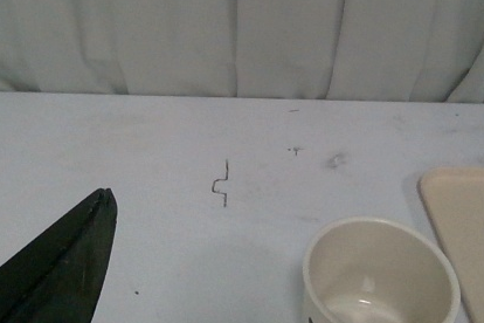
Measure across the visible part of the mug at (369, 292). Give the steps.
Actual size ≈ 9.0 cm
Edges: (304, 292), (458, 292)
Apparent size = 458 − 304 = 154 px
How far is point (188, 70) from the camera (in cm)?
59.1
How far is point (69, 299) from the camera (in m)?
0.08
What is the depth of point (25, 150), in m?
0.53
